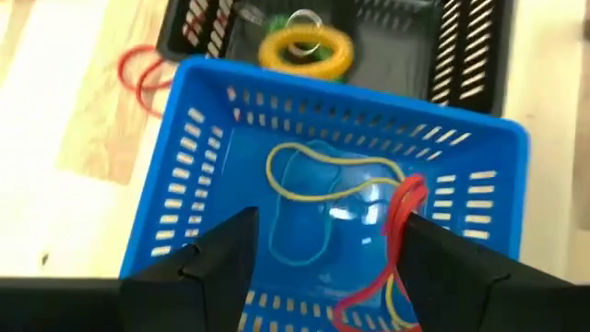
required lateral move for the black basket at pixel column 430, row 42: Right.
the black basket at pixel column 430, row 42 camera distance: 19 centimeters.
lateral correction for the blue basket at pixel column 242, row 109: Left.
the blue basket at pixel column 242, row 109 axial distance ahead of gripper: 6 centimeters.
